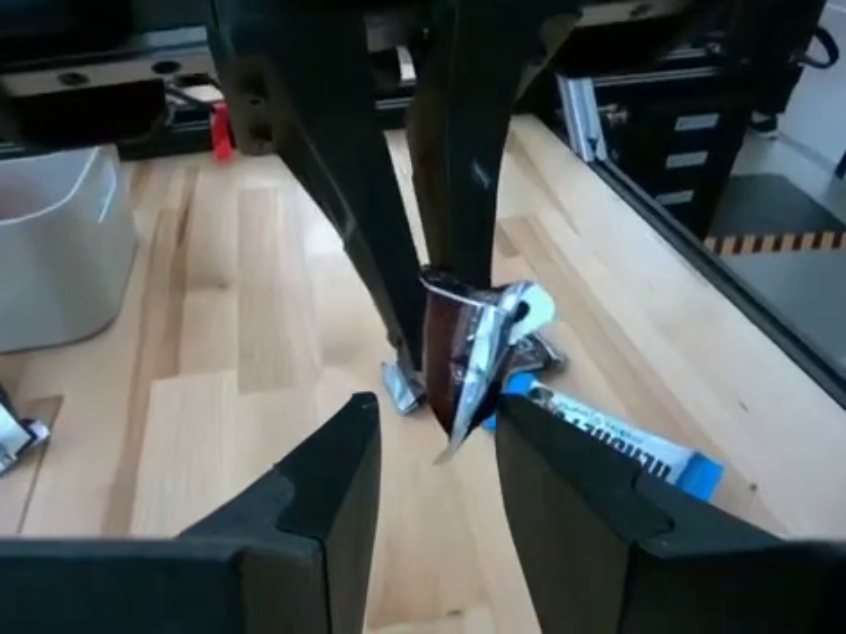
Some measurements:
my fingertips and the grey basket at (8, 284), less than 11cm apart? no
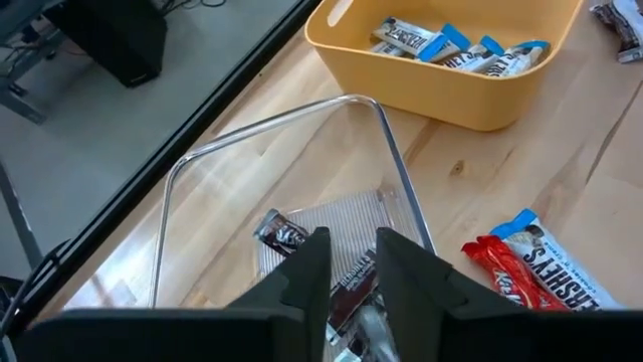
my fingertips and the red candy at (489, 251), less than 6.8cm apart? no
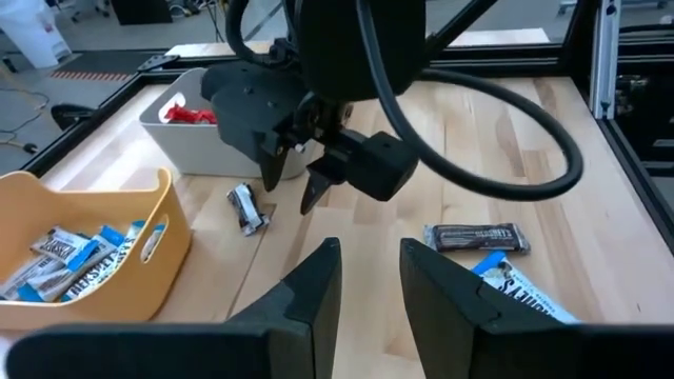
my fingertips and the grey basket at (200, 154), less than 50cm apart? yes
